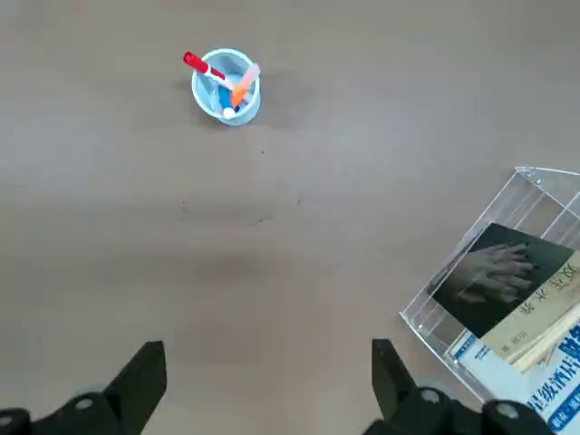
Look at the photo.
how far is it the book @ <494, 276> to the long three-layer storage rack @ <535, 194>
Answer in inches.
7.3
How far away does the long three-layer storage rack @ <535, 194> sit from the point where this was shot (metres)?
0.581
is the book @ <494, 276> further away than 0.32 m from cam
yes
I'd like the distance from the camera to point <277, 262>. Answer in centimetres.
59.9
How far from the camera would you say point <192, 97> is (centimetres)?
56.4
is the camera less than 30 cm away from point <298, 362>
no
